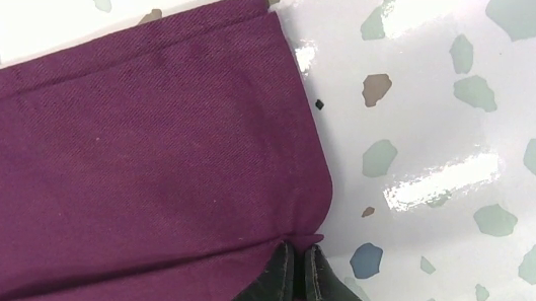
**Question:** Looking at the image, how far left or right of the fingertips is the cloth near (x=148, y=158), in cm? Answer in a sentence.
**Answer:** With respect to the gripper tips, the lateral displacement of the cloth near (x=148, y=158) is 5.3 cm left.

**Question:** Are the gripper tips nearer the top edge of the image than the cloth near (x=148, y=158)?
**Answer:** No.

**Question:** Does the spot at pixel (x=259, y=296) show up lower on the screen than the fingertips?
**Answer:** Yes.

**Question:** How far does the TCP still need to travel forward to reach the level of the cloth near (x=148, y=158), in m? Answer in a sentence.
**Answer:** Counting only the direction the gripper points, the cloth near (x=148, y=158) is ahead of the jaw tips by 0.019 m.

